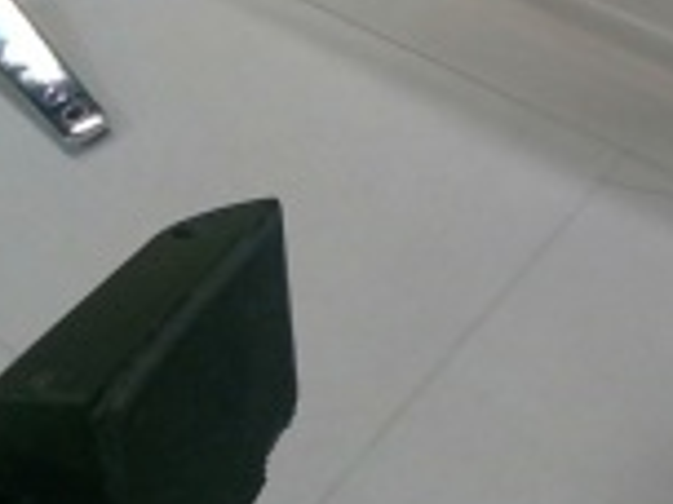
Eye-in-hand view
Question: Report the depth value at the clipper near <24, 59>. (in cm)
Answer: Around 21.7 cm

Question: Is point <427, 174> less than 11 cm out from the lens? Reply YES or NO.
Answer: NO

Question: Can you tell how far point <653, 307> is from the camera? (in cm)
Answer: Around 15.4 cm

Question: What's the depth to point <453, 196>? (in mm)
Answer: Around 178 mm

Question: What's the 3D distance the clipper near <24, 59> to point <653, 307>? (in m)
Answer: Around 0.140 m

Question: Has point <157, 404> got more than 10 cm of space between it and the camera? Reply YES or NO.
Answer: NO

